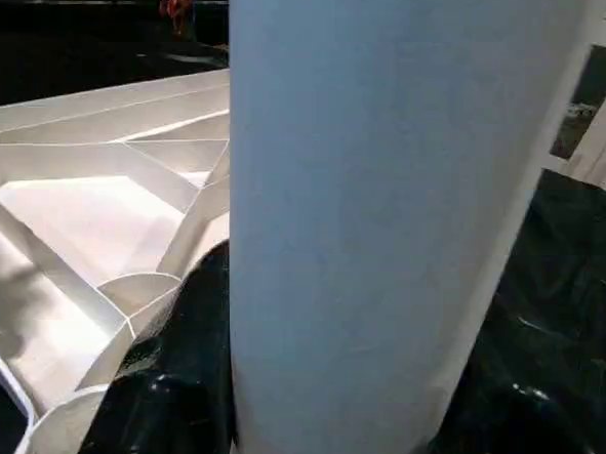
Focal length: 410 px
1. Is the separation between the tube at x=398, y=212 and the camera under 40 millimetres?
no
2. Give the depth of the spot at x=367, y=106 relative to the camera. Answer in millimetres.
roughly 50 millimetres
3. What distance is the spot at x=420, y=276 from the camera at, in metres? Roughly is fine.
roughly 0.06 metres
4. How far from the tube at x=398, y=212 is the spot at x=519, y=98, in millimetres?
roughly 20 millimetres
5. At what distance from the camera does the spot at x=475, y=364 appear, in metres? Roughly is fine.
roughly 0.07 metres
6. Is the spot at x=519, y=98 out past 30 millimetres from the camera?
yes
